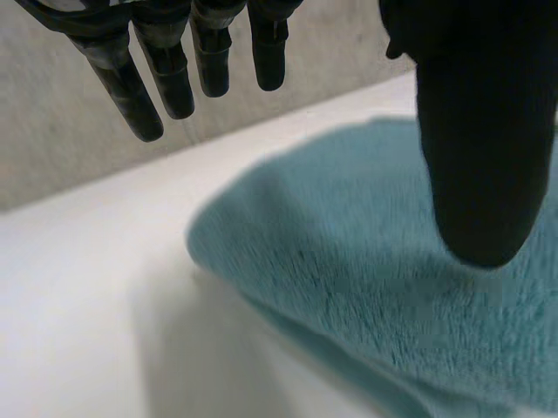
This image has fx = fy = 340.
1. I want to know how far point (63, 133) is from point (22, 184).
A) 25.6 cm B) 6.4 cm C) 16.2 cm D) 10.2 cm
D) 10.2 cm
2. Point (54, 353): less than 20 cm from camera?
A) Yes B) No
B) No
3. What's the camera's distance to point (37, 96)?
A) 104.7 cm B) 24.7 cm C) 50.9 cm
C) 50.9 cm
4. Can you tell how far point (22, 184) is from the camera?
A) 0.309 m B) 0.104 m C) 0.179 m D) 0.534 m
D) 0.534 m
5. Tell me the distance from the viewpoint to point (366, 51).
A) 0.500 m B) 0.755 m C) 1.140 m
B) 0.755 m
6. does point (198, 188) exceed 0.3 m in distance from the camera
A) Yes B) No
A) Yes
